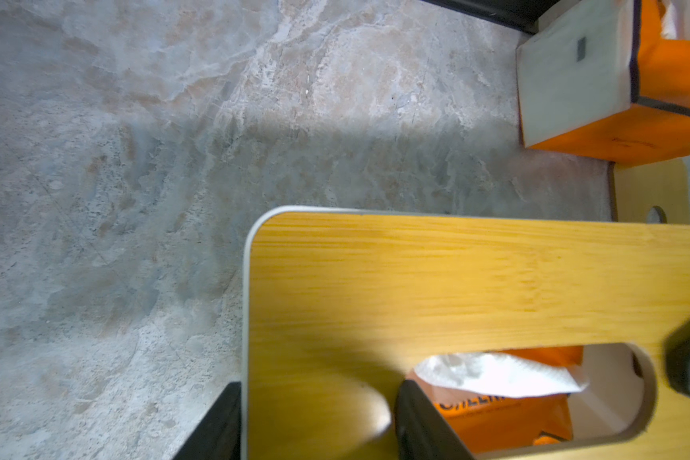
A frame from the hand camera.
Along the gripper's axis, how far is the white tissue at (504,375) ahead of the jaws?
Answer: 0.6 inches ahead.
What's the horizontal offset of the white tissue at (504,375) from the tool tip in this view?
Answer: Probably 3.1 inches right.
